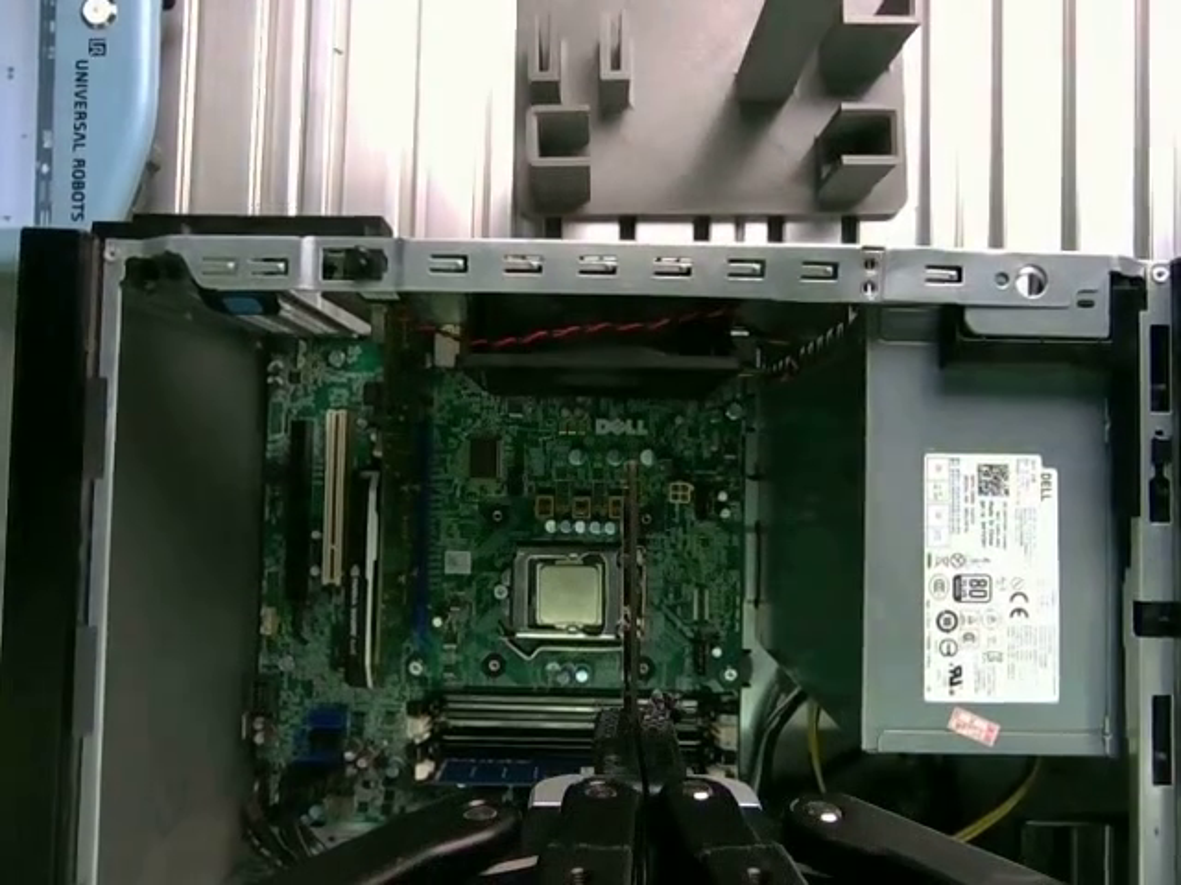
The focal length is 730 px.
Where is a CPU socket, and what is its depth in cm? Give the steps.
Position in the image: (567, 589)
Edges: (564, 549), (567, 643)
Apparent span = sqrt((567 - 564)^2 + (643 - 549)^2) = 94 px
Physical span: about 4.7 cm
Depth = focal length * physical span / apparent span = 730 * 4.7 / 94 = 36.5 cm
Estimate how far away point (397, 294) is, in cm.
22.1
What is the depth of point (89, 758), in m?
0.218
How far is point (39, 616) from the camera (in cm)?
21.3
